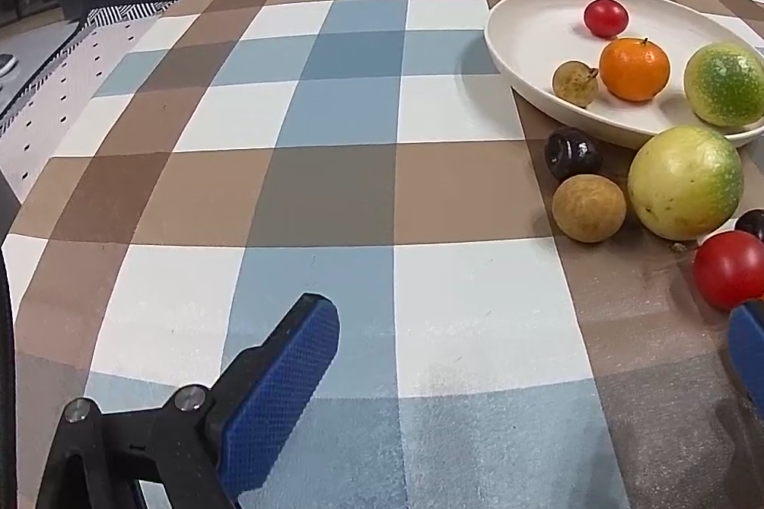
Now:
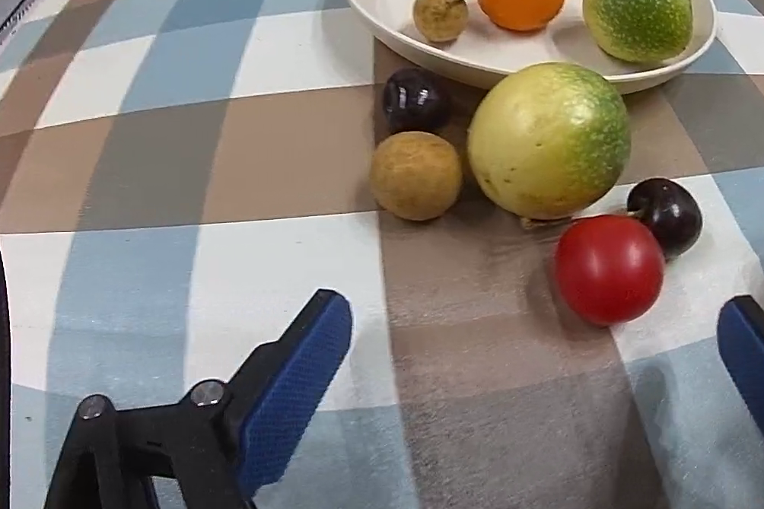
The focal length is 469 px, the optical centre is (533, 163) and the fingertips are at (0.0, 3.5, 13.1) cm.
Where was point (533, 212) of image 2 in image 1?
[678, 234]
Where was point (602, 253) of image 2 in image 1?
[731, 259]
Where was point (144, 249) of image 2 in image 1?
[335, 265]
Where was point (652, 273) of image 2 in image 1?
out of view
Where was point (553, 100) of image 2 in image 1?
[698, 150]
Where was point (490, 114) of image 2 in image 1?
[650, 161]
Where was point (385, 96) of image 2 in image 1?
[549, 149]
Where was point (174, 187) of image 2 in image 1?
[358, 214]
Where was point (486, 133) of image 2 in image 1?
[649, 174]
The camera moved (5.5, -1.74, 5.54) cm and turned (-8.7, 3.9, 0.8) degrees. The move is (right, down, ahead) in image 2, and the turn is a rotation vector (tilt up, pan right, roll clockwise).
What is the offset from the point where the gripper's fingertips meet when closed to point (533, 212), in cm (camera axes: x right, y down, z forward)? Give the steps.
Same point in image 1: (678, 234)
Lens distortion: too large to triangulate
Estimated depth ≈ 16.2 cm
Right of the camera = (x − centre x) × depth ÷ focal length = (533 − 533) × 16.2 ÷ 469 = 0.0 cm
Down from the camera = (y − centre y) × depth ÷ focal length = (212 − 163) × 16.2 ÷ 469 = 1.7 cm
Offset = (right, down, depth) − fingertips = (0.0, 1.7, 16.2) − (0.0, 3.5, 13.1) = (0.0, -1.8, 3.1) cm
Between the fingers? no
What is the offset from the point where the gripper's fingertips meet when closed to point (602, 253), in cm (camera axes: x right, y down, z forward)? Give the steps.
Same point in image 1: (731, 259)
Lens distortion: too large to triangulate
Estimated depth ≈ 14.6 cm
Right of the camera = (x − centre x) × depth ÷ focal length = (602 − 533) × 14.6 ÷ 469 = 2.1 cm
Down from the camera = (y − centre y) × depth ÷ focal length = (253 − 163) × 14.6 ÷ 469 = 2.8 cm
Offset = (right, down, depth) − fingertips = (2.1, 2.8, 14.6) − (0.0, 3.5, 13.1) = (2.1, -0.7, 1.5) cm
Between the fingers? no
